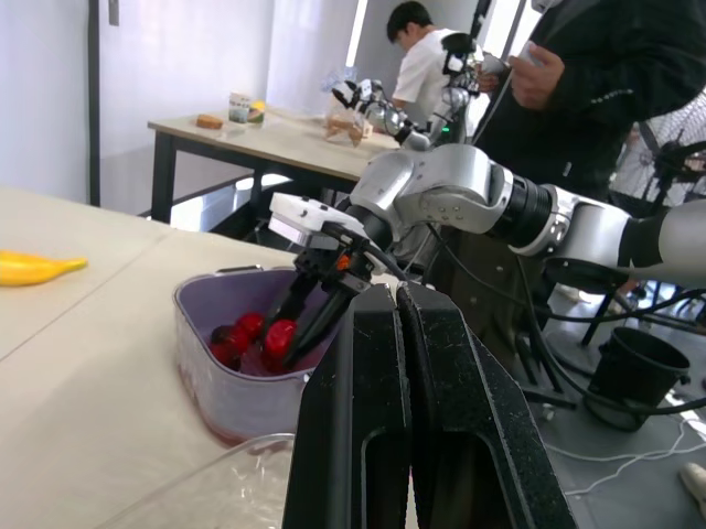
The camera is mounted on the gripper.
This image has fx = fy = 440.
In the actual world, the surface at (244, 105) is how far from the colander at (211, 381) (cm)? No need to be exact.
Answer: Approx. 123 cm.
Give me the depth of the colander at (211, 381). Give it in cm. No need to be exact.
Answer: Approx. 30 cm.
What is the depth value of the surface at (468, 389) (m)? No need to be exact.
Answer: Approx. 0.06 m.
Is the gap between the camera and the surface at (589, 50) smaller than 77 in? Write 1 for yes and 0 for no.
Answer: 1
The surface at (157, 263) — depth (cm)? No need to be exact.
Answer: Approx. 54 cm.
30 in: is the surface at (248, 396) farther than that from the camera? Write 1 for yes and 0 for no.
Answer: 0
